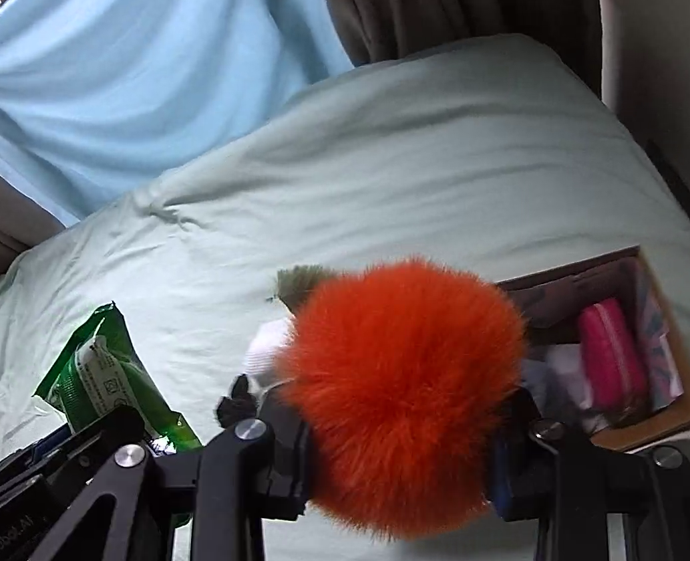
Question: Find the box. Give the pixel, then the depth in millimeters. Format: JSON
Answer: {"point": [683, 400], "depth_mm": 227}

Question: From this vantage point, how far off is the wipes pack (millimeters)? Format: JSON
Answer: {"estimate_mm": 152}

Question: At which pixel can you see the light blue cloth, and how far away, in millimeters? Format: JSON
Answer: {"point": [127, 39], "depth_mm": 757}

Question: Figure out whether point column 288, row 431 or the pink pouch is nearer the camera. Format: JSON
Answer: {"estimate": "point column 288, row 431"}

